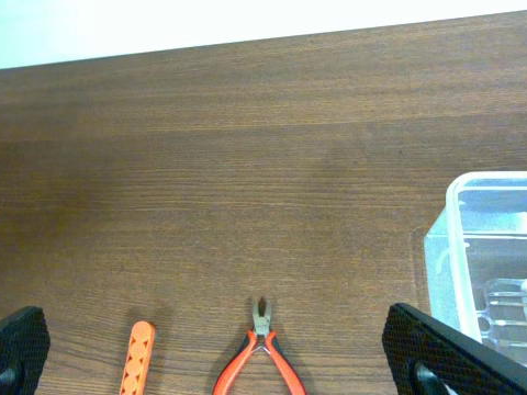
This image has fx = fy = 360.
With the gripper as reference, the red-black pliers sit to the right.
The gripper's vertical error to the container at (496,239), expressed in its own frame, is 10.0 cm down.
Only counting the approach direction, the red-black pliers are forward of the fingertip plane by 16.9 cm.
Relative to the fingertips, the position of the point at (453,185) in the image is higher.
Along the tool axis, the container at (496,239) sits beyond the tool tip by 19.7 cm.
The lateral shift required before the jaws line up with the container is 24.9 cm to the right.
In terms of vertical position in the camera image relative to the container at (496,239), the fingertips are further down.
